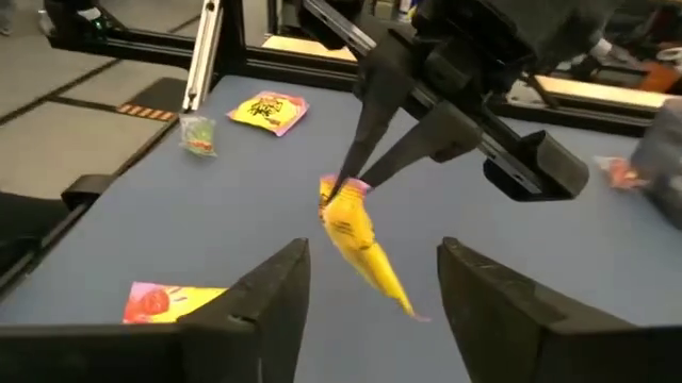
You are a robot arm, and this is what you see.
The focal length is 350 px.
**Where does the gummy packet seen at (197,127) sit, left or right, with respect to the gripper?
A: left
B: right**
A: left

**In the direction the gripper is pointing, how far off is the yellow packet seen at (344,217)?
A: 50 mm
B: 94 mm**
A: 50 mm

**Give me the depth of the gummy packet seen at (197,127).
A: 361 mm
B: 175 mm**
A: 361 mm

